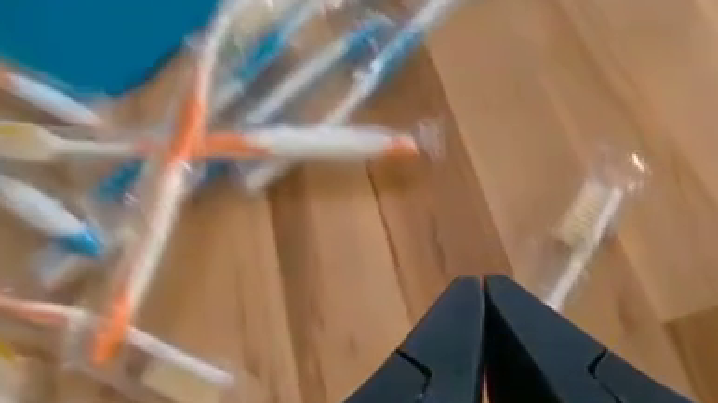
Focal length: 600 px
viewer distance to the spot at (x=222, y=77)	28 cm.
the spot at (x=75, y=242) camera range	25 cm.
lens-to-spot at (x=123, y=316) distance	23 cm.
the spot at (x=655, y=225) depth from viewpoint	23 cm.
range the spot at (x=655, y=225) to the spot at (x=75, y=242)	23 cm.
camera depth of the spot at (x=499, y=205)	24 cm.
